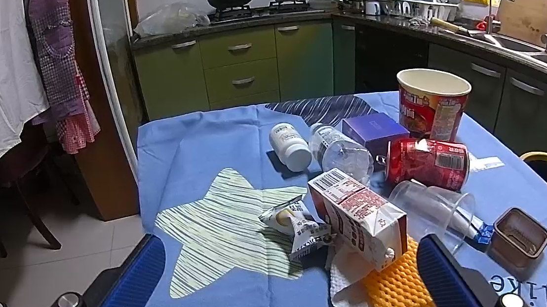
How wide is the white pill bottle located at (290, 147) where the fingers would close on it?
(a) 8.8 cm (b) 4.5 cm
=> (b)
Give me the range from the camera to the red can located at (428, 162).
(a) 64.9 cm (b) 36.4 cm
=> (b)
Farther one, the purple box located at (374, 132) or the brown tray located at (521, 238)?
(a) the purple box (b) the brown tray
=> (a)
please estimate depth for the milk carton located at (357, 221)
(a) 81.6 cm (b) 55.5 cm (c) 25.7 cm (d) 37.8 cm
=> (c)
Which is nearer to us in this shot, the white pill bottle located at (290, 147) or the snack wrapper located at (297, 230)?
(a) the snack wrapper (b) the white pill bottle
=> (a)
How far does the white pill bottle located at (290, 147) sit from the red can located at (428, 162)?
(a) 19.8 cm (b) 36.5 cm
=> (a)
